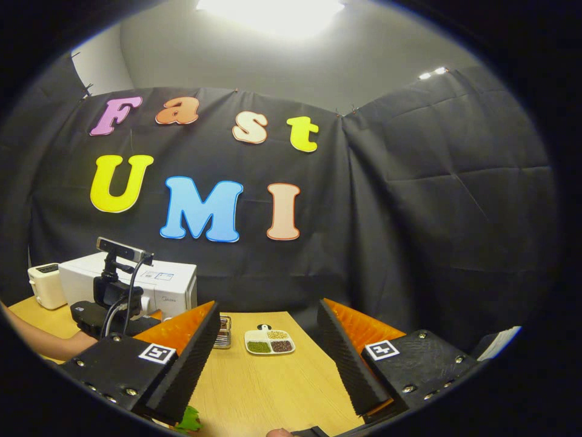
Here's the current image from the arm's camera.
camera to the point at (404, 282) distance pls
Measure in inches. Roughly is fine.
26 in.
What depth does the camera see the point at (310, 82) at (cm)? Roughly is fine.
140 cm.
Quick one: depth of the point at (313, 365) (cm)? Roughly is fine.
40 cm.
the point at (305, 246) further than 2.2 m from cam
No.
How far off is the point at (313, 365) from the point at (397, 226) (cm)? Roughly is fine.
67 cm.
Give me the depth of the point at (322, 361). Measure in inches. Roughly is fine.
17 in.
